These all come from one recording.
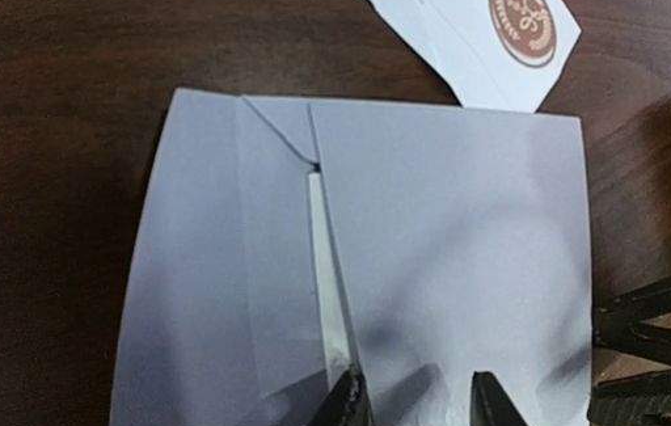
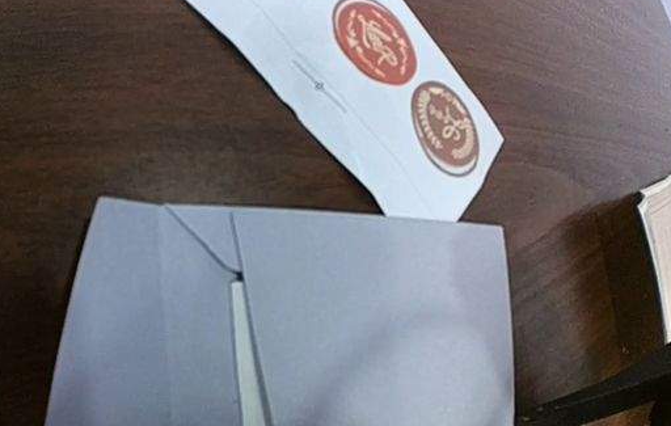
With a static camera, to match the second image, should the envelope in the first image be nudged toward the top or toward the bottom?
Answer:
toward the bottom
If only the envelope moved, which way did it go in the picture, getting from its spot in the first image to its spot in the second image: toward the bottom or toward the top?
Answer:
toward the bottom
